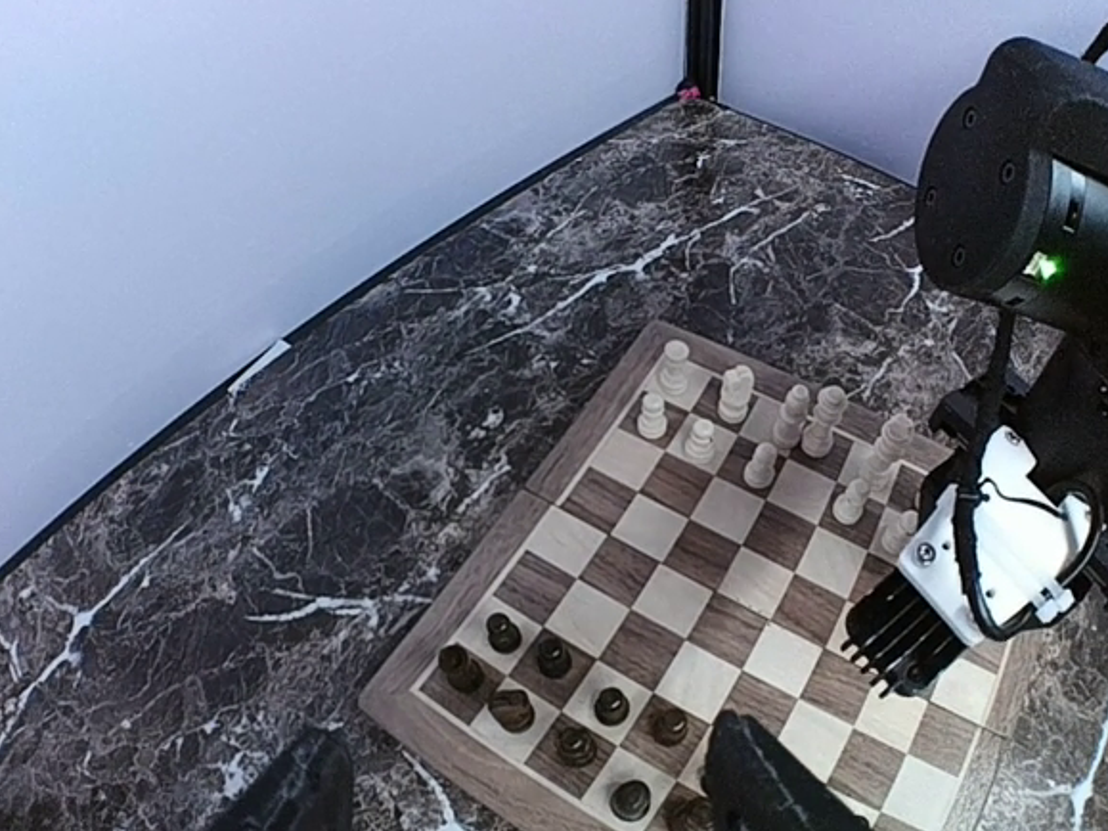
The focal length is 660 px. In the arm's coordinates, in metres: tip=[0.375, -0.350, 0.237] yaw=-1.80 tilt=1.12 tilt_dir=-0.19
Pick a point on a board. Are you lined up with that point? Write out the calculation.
Board: pixel (699, 592)
Going straight down, the gripper lands at: (575, 829)
Offset right in the picture ≈ 0.065 m
Offset up in the picture ≈ 0.108 m
Picture right, in the arm's axes = (cos(yaw), sin(yaw)) = (cos(-1.80), sin(-1.80)) = (-0.227, -0.974)
Picture up, in the arm's axes = (-sin(yaw), cos(yaw)) = (0.974, -0.227)
Move = offset right × picture right + offset up × picture up = 0.065 × (-0.227, -0.974) + 0.108 × (0.974, -0.227) = (0.090, -0.088) m
Target = tip + move = (0.375, -0.350) + (0.090, -0.088) = (0.465, -0.438) m
Length of the move = √(0.090² + (-0.088)²) = 0.126 m
Lined up (within 0.02 m)? 0.126 ≥ 0.02, so no
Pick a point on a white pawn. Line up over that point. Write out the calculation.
White pawn: pixel (653, 424)
Going straight down, the gripper lands at: (575, 829)
Offset right in the picture ≈ 0.053 m
Offset up in the picture ≈ 0.202 m
Picture right, in the arm's axes = (cos(yaw), sin(yaw)) = (cos(-1.80), sin(-1.80)) = (-0.227, -0.974)
Picture up, in the arm's axes = (-sin(yaw), cos(yaw)) = (0.974, -0.227)
Move = offset right × picture right + offset up × picture up = 0.053 × (-0.227, -0.974) + 0.202 × (0.974, -0.227) = (0.185, -0.097) m
Target = tip + move = (0.375, -0.350) + (0.185, -0.097) = (0.560, -0.447) m
Length of the move = √(0.185² + (-0.097)²) = 0.209 m
Lined up before moving (within 0.02 m)? 0.209 ≥ 0.02, so no
